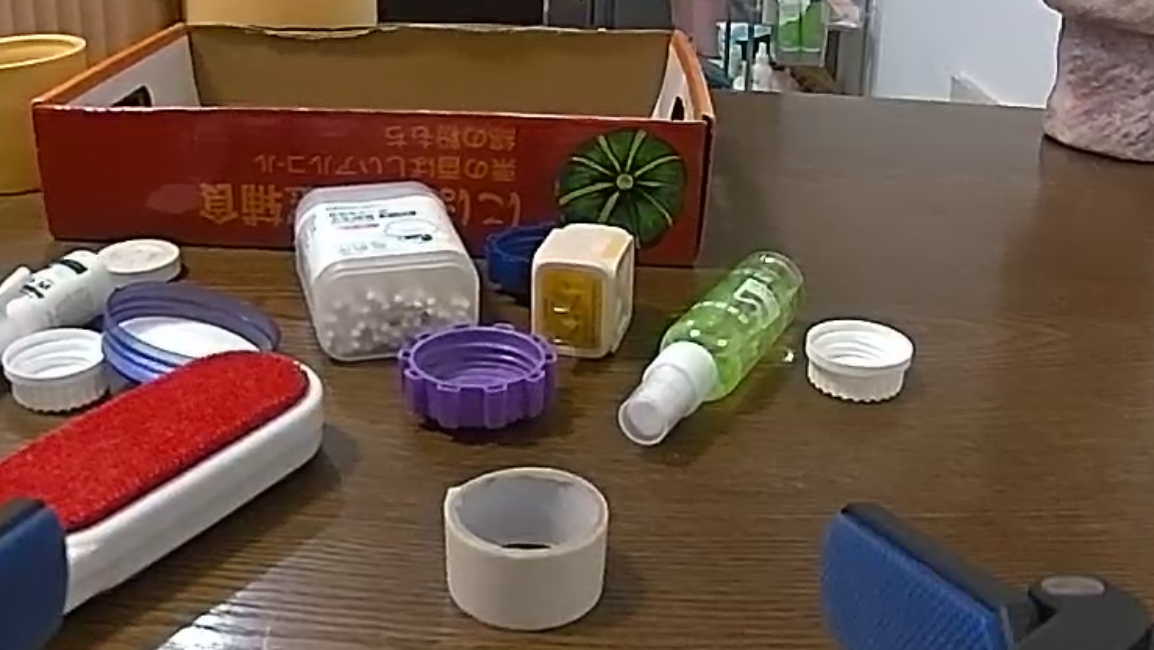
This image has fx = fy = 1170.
**Verify: width of the white tape roll at (x=502, y=566) > 0.084 metres?**
No

**Range to the purple cap at (x=484, y=375)? Tell me briefly.**
Approximately 0.404 metres.

**please estimate depth for the white cap at (x=683, y=375)
Tell me briefly.**
The camera is 0.382 metres from the white cap at (x=683, y=375).

**I want to know how far the white tape roll at (x=502, y=566) is from the camera. Tell me briefly.**
The depth is 0.287 metres.

**Can you tell how far the green spray bottle is from the camera? Tell me briefly.**
The camera is 0.415 metres from the green spray bottle.

